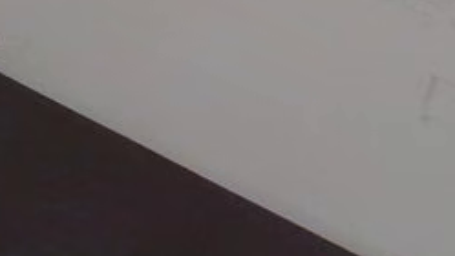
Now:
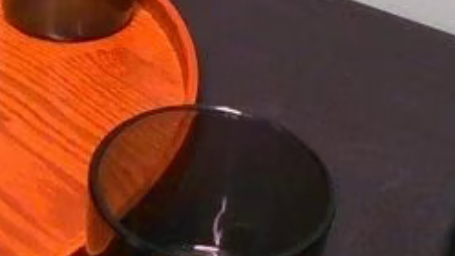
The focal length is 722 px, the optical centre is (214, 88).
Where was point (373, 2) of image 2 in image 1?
[67, 100]
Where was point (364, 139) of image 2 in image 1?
[12, 250]
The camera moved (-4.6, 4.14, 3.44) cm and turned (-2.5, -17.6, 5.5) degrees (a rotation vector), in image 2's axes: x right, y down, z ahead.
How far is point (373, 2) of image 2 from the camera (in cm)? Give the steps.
In image 1: (67, 100)
Lens distortion: small
Without the rotation = (67, 100) rotated by (2.5, 17.6, -5.5) degrees = (291, 72)
Disparity in x = 291 − 373 = -82 px
Pixels from centre = 291 − 214 = 77 px
Depth = (focal length × move right − pixels from centre × move ahead) ÷ disparity = (722 × (-4.6) − 77 × 3.44) ÷ (-82) = (-3321.2 − 264.88) ÷ (-82) = -3586.08 ÷ (-82) = 43.7 cm
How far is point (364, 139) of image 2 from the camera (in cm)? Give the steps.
In image 1: (12, 250)
Lens distortion: small
Without the rotation = (12, 250) rotated by (2.5, 17.6, -5.5) degrees = (253, 220)
Disparity in x = 253 − 364 = -111 px
Pixels from centre = 253 − 214 = 39 px
Depth = (focal length × move right − pixels from centre × move ahead) ÷ disparity = (722 × (-4.6) − 39 × 3.44) ÷ (-111) = (-3321.2 − 134.16) ÷ (-111) = -3455.36 ÷ (-111) = 31.1 cm
